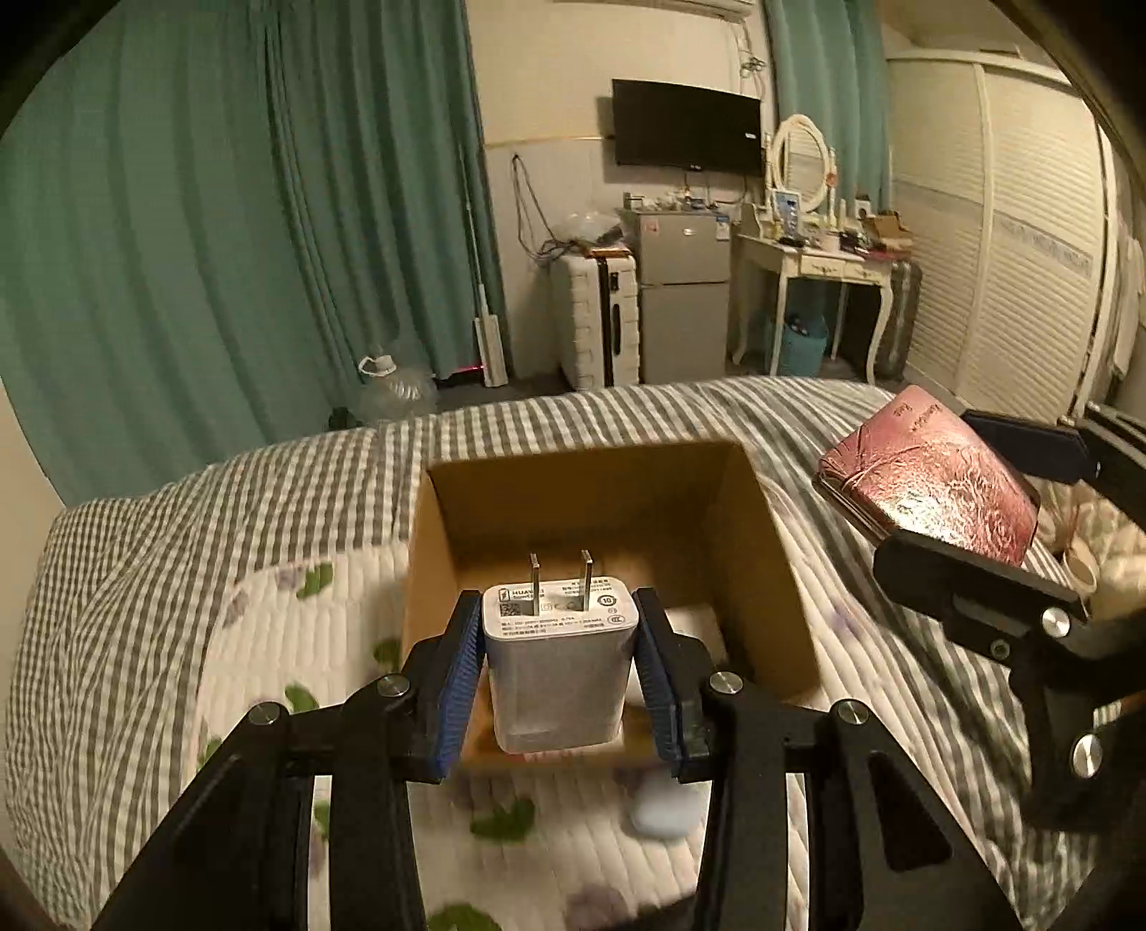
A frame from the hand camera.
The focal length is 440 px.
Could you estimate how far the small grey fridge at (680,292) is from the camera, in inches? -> 64.0 in
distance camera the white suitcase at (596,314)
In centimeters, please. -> 161.1 cm
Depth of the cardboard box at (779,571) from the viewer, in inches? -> 9.4 in
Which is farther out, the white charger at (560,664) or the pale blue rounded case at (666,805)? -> The pale blue rounded case
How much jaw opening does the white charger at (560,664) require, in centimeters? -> 3.6 cm
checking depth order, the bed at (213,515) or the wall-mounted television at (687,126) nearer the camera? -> The bed
